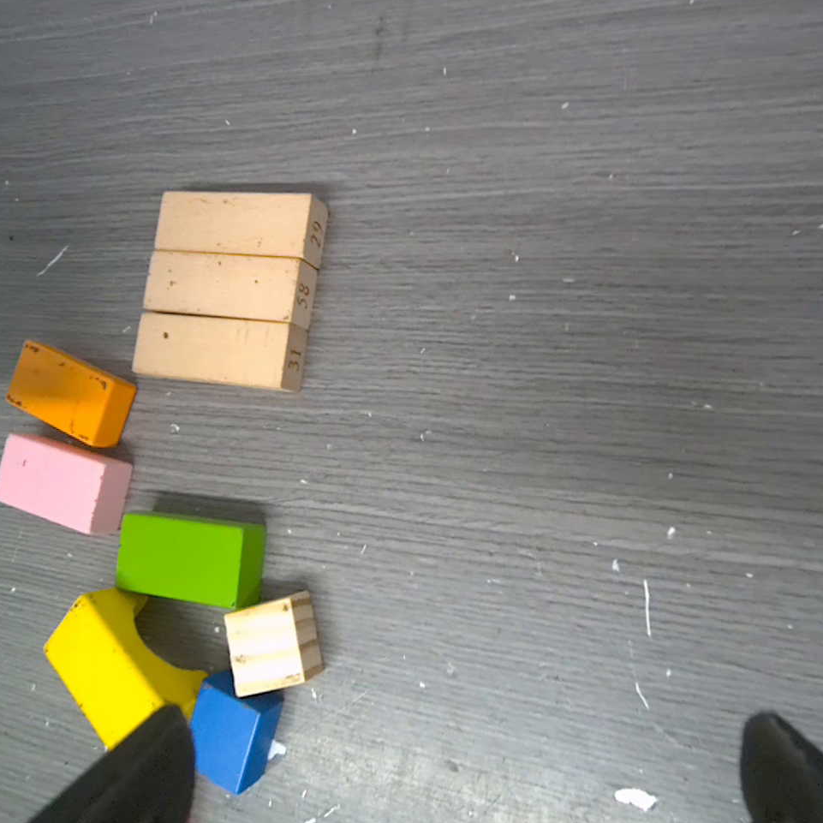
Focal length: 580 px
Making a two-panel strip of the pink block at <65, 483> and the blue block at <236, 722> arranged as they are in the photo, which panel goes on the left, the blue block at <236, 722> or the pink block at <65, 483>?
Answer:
the pink block
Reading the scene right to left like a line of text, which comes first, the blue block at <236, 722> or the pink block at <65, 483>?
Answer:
the blue block
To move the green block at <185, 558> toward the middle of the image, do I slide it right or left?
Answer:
right
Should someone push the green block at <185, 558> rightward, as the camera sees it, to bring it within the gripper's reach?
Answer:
yes
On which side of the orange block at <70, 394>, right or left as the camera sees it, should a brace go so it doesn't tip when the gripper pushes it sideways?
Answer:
left
